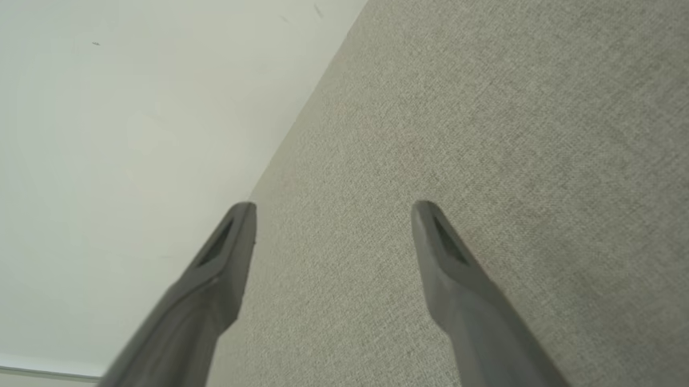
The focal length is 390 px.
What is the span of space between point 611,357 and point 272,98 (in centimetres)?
54.7

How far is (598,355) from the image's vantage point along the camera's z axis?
122mm

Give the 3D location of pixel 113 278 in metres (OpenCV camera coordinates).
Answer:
(-0.481, 0.176, 0.816)

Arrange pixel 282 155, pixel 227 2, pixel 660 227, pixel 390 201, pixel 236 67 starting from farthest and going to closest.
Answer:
pixel 236 67 → pixel 227 2 → pixel 282 155 → pixel 390 201 → pixel 660 227

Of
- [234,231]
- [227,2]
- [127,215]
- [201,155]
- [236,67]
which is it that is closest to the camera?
[234,231]

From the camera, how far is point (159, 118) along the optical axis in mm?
590

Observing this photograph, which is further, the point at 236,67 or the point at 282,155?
the point at 236,67

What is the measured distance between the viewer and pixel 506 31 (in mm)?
181

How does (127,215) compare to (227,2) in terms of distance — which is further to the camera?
(127,215)

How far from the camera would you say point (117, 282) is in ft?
2.715

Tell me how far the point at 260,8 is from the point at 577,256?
0.495 meters

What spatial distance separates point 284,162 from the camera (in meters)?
0.399

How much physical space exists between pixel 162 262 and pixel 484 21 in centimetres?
78.6

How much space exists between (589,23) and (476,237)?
0.096m

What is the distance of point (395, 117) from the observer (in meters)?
0.236

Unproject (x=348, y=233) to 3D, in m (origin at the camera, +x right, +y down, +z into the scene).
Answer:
(0.002, 0.024, 0.241)

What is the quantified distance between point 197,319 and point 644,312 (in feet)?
0.405

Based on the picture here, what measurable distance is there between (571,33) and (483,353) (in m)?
0.141

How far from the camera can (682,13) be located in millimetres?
121

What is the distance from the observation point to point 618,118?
0.130m

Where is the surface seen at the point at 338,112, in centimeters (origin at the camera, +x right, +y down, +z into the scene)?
(-0.5, -6.6, 31.2)

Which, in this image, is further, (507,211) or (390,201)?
(390,201)

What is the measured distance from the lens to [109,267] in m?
0.795
